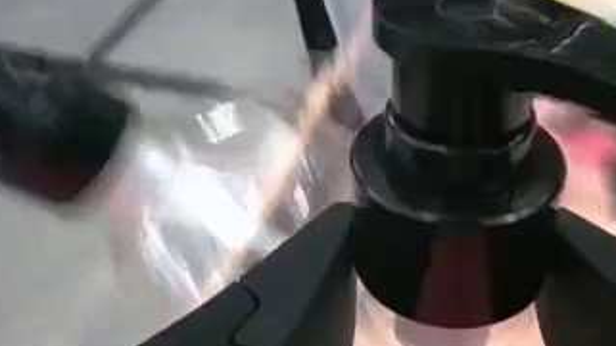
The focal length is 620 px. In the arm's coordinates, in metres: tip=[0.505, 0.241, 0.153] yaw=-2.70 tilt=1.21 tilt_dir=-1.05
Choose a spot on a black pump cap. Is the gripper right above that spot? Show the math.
Black pump cap: at (528, 54)
Where the gripper would land: (447, 235)
Gap right in the image ≈ 0.016 m
Gap up in the image ≈ -0.009 m (as if seen from straight overhead; perspective puts the point's pixel above the landing spot)
Image right, in the arm's axes = (cos(yaw), sin(yaw)) = (cos(-2.70), sin(-2.70)) = (-0.904, -0.427)
Image up, in the arm's axes = (-sin(yaw), cos(yaw)) = (0.427, -0.904)
Move = gap right × image right + gap up × image up = 0.016 × (-0.904, -0.427) + (-0.009) × (0.427, -0.904) = (-0.018, 0.001) m
Target = tip + move = (0.505, 0.241) + (-0.018, 0.001) = (0.487, 0.242) m
Distance to move = √((-0.018)² + 0.001²) = 0.018 m
Lined up (within 0.02 m)? 0.018 < 0.02, so yes
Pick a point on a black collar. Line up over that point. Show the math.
Black collar: at (448, 254)
Where the gripper would land: (447, 235)
Gap right in the image ≈ 0.002 m
Gap up in the image ≈ -0.017 m
Image right, in the arm's axes = (cos(yaw), sin(yaw)) = (cos(-2.70), sin(-2.70)) = (-0.904, -0.427)
Image up, in the arm's axes = (-sin(yaw), cos(yaw)) = (0.427, -0.904)
Move = gap right × image right + gap up × image up = 0.002 × (-0.904, -0.427) + (-0.017) × (0.427, -0.904) = (-0.009, 0.015) m
Target = tip + move = (0.505, 0.241) + (-0.009, 0.015) = (0.496, 0.256) m
Distance to move = √((-0.009)² + 0.015²) = 0.017 m
Lined up already (within 0.02 m)? 0.017 < 0.02, so yes
